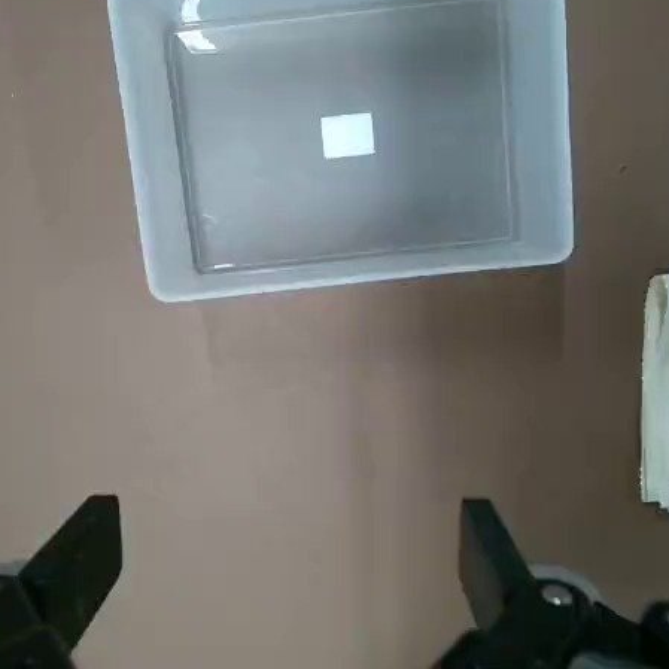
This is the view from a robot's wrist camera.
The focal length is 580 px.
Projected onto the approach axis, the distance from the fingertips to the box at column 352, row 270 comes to 32.6 cm.
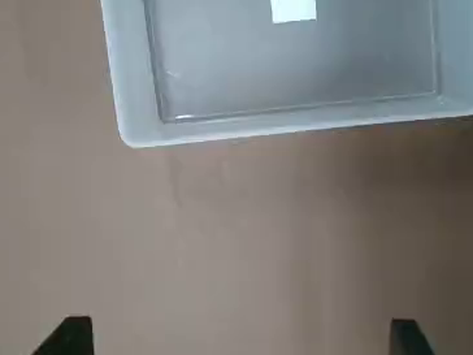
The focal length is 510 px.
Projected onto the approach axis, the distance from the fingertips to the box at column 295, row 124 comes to 30.2 cm.
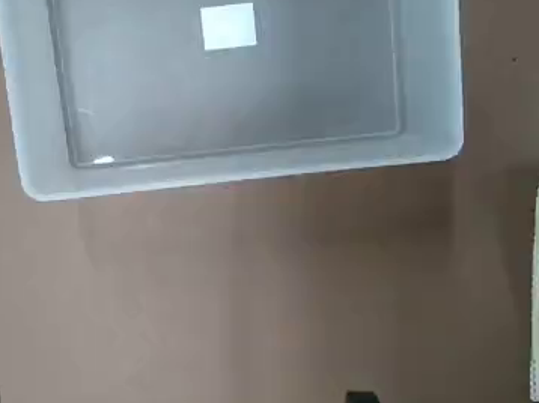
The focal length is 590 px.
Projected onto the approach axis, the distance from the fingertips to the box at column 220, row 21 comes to 37.8 cm.
